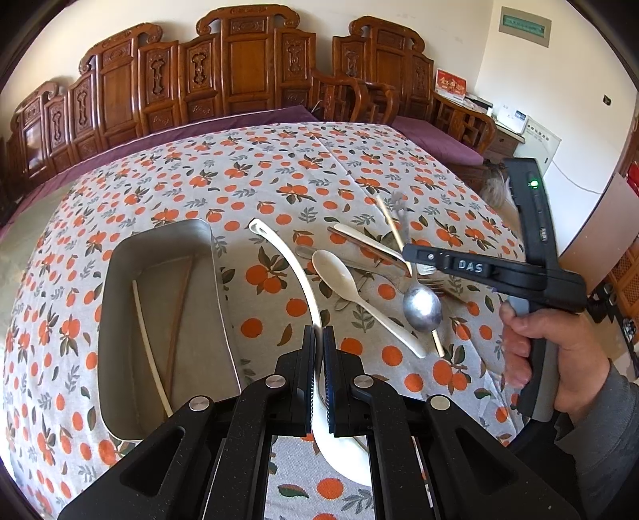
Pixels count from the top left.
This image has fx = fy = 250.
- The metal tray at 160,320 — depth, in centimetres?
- about 21.4 centimetres
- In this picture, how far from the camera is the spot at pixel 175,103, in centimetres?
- about 84.3 centimetres
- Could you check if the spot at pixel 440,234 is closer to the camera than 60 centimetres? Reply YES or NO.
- YES
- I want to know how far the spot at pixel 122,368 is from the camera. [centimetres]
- about 15.8 centimetres
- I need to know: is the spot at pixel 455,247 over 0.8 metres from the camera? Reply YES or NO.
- NO
